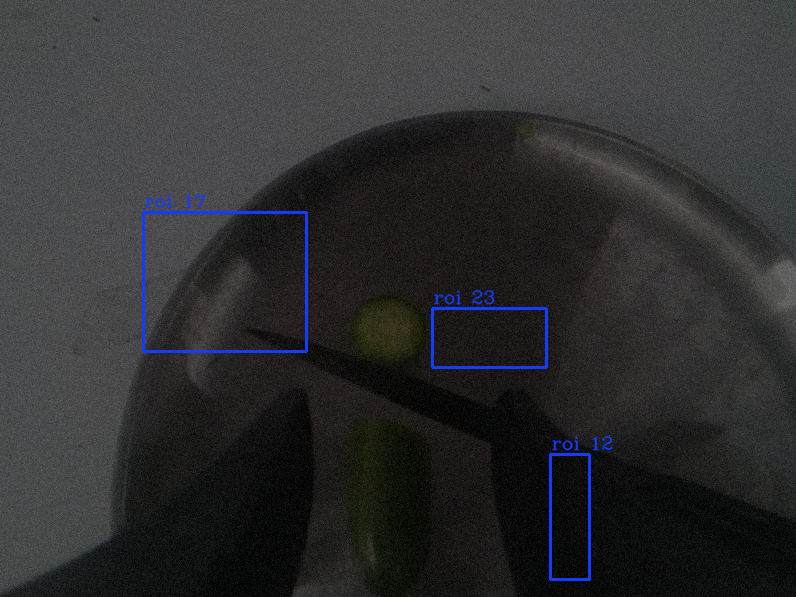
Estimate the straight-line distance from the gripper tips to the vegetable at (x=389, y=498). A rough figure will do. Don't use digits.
Fifty-nine millimetres

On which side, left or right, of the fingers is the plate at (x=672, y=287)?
Right

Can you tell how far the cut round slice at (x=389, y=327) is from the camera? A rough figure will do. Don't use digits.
One hundred ninety-nine millimetres

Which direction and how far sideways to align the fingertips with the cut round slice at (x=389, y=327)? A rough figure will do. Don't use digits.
Left: four millimetres

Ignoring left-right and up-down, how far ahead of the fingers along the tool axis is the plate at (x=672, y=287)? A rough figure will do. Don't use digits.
One hundred twenty-one millimetres

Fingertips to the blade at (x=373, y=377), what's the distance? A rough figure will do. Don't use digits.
Eighty-seven millimetres

